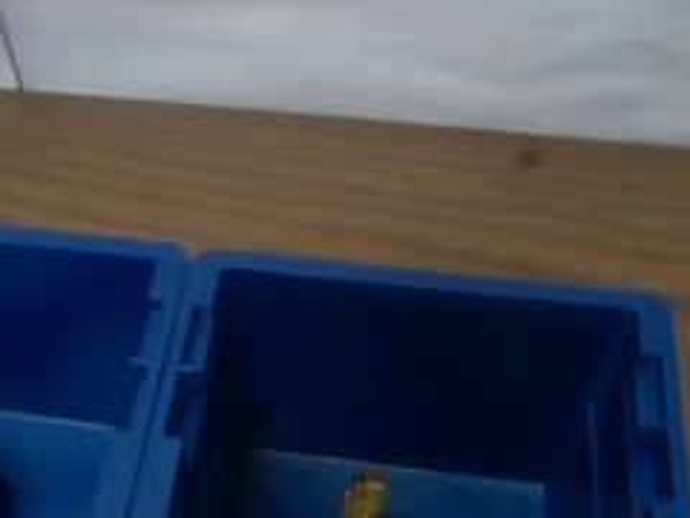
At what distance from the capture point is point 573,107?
0.330m

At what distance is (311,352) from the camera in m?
0.221

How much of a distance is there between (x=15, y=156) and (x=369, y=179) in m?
0.124

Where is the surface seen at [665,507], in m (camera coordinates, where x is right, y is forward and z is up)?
(0.057, 0.172, -0.044)

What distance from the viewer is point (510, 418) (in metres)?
0.234

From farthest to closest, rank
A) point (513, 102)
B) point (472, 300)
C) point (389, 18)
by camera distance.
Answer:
point (513, 102)
point (389, 18)
point (472, 300)

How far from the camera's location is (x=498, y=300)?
0.201 metres

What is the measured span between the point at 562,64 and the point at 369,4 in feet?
0.217

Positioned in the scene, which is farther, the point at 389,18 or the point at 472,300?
the point at 389,18

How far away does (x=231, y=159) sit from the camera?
0.328 meters

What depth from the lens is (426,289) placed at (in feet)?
0.660

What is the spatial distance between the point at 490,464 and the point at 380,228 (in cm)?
9.3

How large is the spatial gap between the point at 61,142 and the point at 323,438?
0.152 metres

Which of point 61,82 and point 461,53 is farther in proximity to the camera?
point 61,82

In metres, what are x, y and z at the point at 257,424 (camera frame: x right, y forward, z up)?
(-0.024, 0.248, -0.044)

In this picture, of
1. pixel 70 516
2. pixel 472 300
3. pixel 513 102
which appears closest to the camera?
pixel 472 300

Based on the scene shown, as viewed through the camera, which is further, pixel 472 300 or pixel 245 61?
pixel 245 61

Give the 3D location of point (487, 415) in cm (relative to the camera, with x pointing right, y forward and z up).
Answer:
(3.4, 23.4, -3.8)

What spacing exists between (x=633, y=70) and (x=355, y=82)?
0.295 ft

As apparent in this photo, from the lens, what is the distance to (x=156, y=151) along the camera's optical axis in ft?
1.079

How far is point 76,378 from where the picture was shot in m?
0.241

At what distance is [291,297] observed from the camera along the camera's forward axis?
0.206 metres

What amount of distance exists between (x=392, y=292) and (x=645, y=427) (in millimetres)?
56
